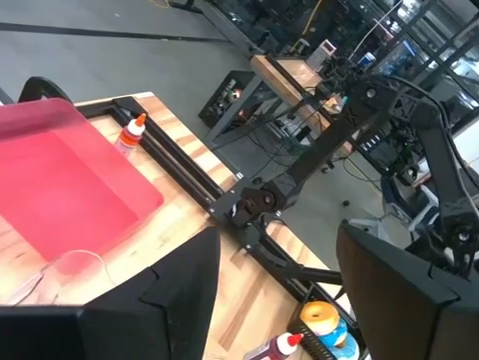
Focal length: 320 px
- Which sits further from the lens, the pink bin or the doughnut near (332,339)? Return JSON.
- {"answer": "doughnut"}
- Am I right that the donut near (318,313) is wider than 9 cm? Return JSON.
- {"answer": false}
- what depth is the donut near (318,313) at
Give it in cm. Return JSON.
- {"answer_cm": 61.4}
